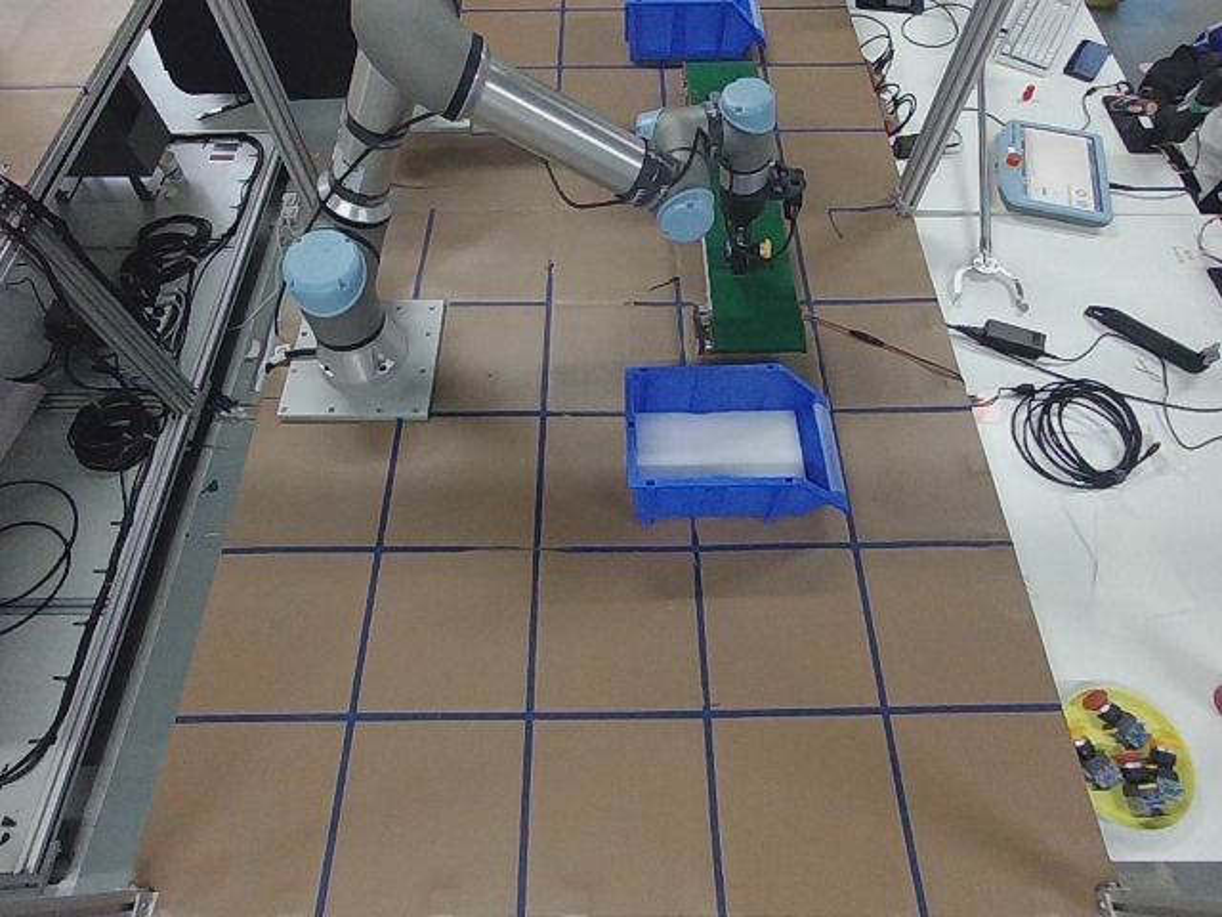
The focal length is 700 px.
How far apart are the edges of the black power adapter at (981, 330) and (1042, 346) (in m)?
0.11
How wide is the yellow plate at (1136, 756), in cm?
17.5
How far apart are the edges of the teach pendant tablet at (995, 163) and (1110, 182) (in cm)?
24.1
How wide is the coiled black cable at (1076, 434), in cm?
22.7
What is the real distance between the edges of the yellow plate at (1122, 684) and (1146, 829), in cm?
18.5
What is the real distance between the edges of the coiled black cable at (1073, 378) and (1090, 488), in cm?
21.5
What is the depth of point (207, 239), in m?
2.29
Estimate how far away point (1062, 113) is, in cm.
167.5
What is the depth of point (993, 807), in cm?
88.3
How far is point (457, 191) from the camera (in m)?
1.45
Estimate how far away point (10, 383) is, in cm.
196.6
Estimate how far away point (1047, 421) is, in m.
1.25
